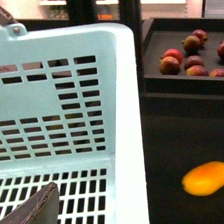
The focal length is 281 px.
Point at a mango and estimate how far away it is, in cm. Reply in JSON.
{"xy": [209, 177], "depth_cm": 53.2}
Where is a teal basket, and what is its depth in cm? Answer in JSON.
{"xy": [32, 100], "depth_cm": 34.1}
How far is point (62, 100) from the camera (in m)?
0.341
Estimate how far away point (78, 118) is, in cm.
35.6
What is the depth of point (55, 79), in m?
0.327
